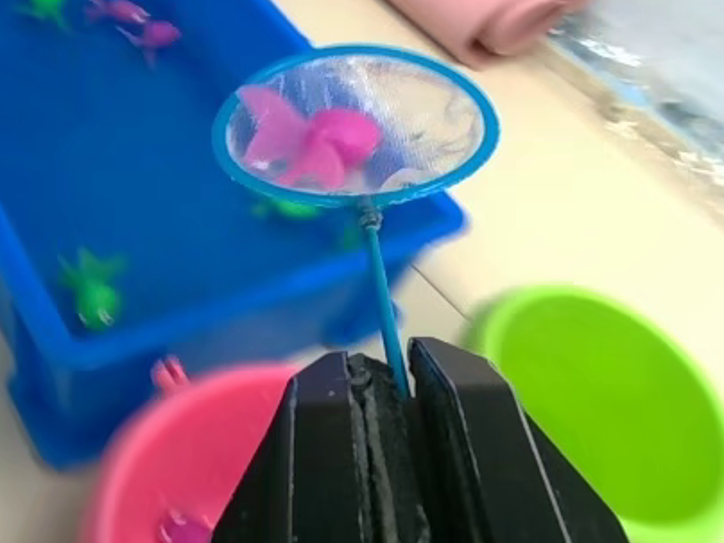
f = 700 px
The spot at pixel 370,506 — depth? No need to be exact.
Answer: 6 centimetres
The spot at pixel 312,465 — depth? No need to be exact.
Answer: 6 centimetres
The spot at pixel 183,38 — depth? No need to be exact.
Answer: 44 centimetres
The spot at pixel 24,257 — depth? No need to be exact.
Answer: 23 centimetres
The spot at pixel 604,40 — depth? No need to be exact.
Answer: 67 centimetres
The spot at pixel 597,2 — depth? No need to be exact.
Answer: 66 centimetres
